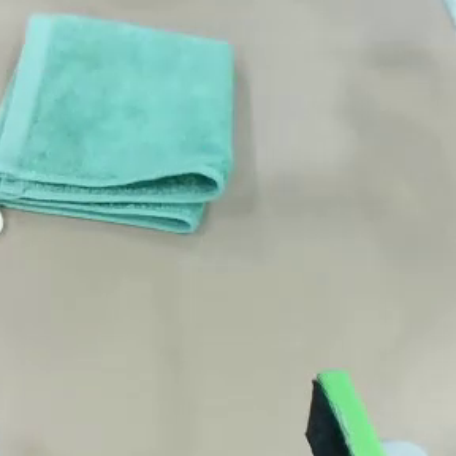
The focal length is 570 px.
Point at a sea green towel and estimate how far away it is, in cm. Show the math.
Pixel: (111, 130)
Endpoints: (2, 105), (232, 140)
Apparent size = √((232 − 2)² + (140 − 105)²) = 233 px
Real size ≈ 18.0 cm
Distance from the camera = focal length × real size / apparent size = 570 × 18.0 / 233 = 44.0 cm
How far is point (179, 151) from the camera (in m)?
0.413
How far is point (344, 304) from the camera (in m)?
0.386
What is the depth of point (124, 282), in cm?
38.5
